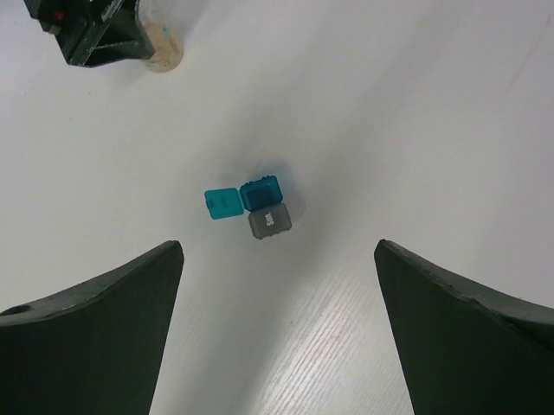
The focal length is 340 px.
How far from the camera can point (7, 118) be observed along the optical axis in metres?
0.382

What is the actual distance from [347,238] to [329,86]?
16.9 cm

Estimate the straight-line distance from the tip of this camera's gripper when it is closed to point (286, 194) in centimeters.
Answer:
21.2

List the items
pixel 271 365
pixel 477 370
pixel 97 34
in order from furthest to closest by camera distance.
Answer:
pixel 271 365, pixel 97 34, pixel 477 370

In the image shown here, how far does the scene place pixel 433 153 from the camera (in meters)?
0.359

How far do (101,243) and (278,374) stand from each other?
0.754ft

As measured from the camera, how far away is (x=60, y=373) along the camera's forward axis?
0.227 ft

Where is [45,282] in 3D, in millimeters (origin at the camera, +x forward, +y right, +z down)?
(357, -251, 77)

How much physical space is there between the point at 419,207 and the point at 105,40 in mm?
328

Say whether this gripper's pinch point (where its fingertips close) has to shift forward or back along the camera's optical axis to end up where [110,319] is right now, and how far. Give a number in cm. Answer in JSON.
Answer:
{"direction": "back", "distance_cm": 6.1}

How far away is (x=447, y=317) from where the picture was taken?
0.285ft

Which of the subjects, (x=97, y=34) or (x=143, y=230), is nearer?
(x=97, y=34)

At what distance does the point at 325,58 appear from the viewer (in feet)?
1.241

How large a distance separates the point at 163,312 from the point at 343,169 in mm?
271

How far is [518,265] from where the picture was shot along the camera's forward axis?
1.114 ft

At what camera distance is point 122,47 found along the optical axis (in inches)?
11.59

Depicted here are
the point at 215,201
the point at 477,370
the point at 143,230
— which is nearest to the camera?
the point at 477,370

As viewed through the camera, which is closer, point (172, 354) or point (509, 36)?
point (172, 354)

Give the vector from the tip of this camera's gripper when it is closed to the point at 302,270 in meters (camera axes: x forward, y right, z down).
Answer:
(0.198, 0.023, 0.045)

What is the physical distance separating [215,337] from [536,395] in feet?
1.045

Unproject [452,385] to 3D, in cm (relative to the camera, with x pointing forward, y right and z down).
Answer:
(8.5, 4.4, 4.5)

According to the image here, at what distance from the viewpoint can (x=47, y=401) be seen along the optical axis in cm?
6.9

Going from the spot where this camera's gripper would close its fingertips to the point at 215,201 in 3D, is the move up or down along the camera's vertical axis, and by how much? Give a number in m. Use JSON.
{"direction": "up", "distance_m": 0.025}

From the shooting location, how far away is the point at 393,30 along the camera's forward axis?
1.246 ft

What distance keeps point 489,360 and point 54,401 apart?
0.302ft

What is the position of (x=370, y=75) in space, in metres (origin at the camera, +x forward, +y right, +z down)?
(0.373, 0.100, -0.149)
